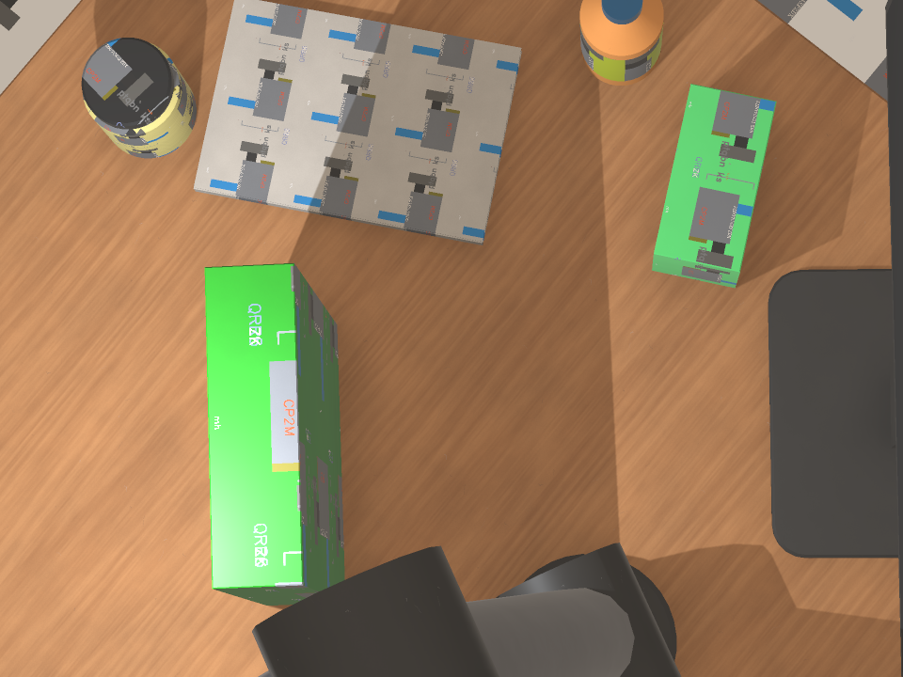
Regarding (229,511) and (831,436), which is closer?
(229,511)

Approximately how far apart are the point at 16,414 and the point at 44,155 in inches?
8.08

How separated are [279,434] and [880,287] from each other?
52.5 cm

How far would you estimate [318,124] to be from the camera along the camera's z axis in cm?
203.8

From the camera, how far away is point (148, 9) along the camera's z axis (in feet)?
6.794

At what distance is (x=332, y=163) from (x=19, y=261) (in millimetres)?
258

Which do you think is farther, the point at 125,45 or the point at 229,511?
the point at 125,45

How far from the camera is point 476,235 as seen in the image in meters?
2.018

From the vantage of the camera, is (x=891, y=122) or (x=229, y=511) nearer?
(x=229, y=511)

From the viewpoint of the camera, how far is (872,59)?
9.329ft

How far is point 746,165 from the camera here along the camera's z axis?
194.9 centimetres

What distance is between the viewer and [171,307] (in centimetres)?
203.6

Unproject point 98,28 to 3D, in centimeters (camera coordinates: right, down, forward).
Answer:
(-27.9, -24.5, 207.1)

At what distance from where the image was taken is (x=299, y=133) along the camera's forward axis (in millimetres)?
2038

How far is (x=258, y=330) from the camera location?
5.707 feet

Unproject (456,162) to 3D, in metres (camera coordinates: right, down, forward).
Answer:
(0.004, -0.136, 2.027)

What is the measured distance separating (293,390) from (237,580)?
0.427 feet
